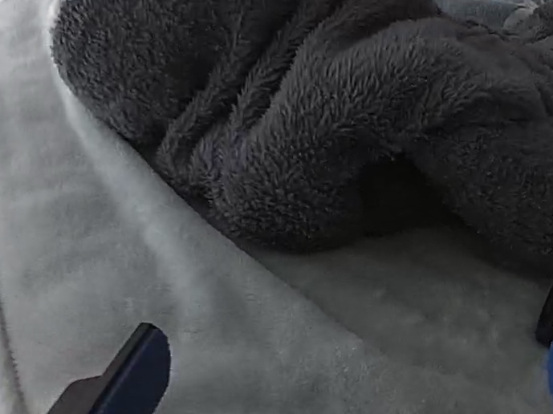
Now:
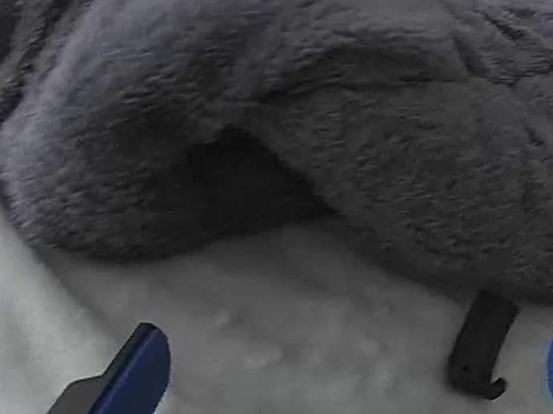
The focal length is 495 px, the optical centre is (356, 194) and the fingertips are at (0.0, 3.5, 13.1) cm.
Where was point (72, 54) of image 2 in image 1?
[289, 93]
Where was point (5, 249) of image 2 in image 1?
[210, 238]
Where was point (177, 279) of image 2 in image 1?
[343, 264]
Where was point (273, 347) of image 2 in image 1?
[417, 312]
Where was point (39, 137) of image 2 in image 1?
[262, 153]
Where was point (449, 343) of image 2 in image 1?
[537, 313]
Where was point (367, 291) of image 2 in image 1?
[476, 277]
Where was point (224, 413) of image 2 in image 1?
[393, 353]
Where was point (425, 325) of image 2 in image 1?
[519, 301]
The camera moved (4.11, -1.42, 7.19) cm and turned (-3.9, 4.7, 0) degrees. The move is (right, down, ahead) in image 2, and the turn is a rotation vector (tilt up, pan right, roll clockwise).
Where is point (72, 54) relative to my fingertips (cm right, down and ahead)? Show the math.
In image 1: (289, 93)
Lens distortion: too large to triangulate
Depth ≈ 12.6 cm
Right of the camera ≈ -8.5 cm
Down from the camera ≈ -4.2 cm
Offset = (right, down, depth) − fingertips = (-8.5, -4.2, 12.6) − (0.0, 3.5, 13.1) = (-8.5, -7.7, -0.5) cm
Would the fingertips close on that exact spot? no
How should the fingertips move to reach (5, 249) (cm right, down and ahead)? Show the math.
In image 1: (210, 238)
Lens distortion: too large to triangulate
Depth ≈ 14.4 cm
Right of the camera ≈ -12.6 cm
Down from the camera ≈ 1.9 cm
Offset = (right, down, depth) − fingertips = (-12.6, 1.9, 14.4) − (0.0, 3.5, 13.1) = (-12.6, -1.6, 1.3) cm
Would the fingertips close on that exact spot? no
